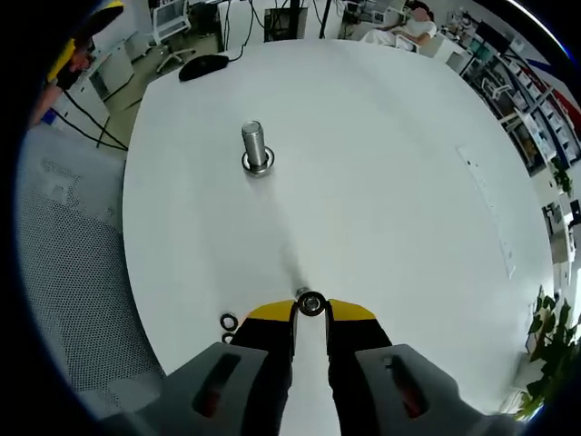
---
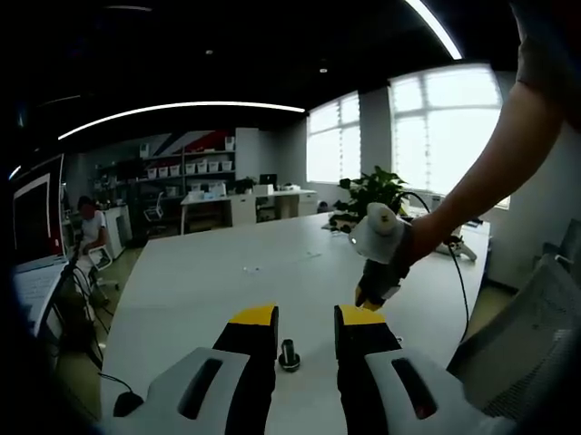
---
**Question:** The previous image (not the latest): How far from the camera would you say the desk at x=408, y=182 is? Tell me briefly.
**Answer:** 234 mm or so.

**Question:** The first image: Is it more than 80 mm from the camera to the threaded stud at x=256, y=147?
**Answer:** yes

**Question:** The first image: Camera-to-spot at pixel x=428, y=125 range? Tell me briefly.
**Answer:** Roughly 286 mm from the viewpoint.

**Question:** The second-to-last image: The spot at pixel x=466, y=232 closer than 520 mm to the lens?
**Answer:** yes

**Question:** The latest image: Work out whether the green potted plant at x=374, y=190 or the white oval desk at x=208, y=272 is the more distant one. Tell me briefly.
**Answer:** Probably the green potted plant.

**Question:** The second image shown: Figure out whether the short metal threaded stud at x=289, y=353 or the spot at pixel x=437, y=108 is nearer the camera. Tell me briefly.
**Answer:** Going with the short metal threaded stud at x=289, y=353.

